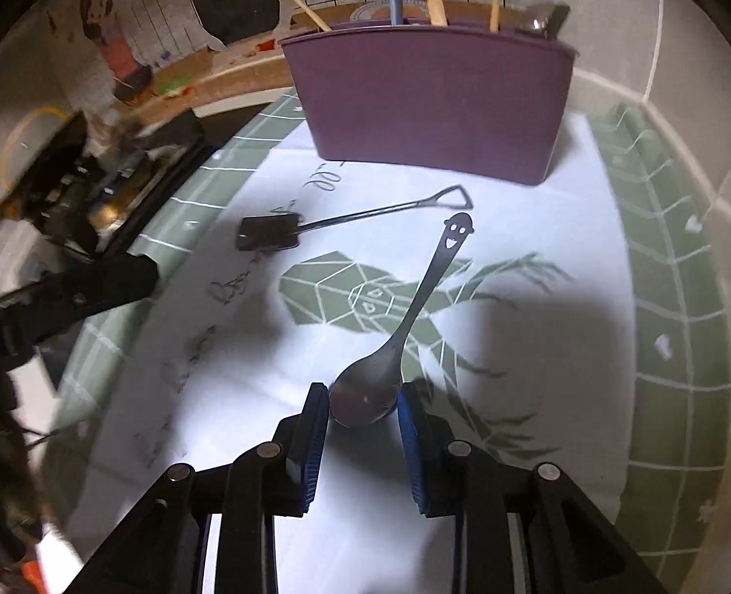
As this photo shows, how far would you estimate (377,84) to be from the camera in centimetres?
15.7

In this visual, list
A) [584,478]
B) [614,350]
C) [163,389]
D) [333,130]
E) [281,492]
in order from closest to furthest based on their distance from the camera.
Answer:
[281,492], [584,478], [614,350], [163,389], [333,130]

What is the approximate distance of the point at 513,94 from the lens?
0.132 m

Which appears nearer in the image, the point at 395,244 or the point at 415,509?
the point at 415,509

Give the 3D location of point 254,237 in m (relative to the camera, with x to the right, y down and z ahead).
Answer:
(-0.076, -0.042, 0.195)

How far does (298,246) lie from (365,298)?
59mm

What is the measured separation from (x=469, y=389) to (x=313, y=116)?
0.671ft

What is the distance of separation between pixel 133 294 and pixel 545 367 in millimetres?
186

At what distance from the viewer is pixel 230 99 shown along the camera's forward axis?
402 millimetres

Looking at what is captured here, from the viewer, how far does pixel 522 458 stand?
102 mm

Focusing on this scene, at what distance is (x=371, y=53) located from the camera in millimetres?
139

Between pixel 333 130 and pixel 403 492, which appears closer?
pixel 403 492

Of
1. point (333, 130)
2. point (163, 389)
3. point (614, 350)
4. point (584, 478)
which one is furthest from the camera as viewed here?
point (333, 130)

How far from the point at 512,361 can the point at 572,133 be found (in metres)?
0.259

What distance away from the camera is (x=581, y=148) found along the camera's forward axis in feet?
0.675

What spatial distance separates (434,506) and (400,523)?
0.050m

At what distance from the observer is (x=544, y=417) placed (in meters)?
0.110

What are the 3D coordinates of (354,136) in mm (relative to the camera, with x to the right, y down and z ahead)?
(-8, -117, 199)

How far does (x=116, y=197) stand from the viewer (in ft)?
0.806

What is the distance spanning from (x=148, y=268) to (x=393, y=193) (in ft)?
0.506

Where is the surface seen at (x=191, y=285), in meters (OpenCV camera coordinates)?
(-0.118, -0.009, 0.183)

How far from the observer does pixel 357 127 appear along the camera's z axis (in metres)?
0.192
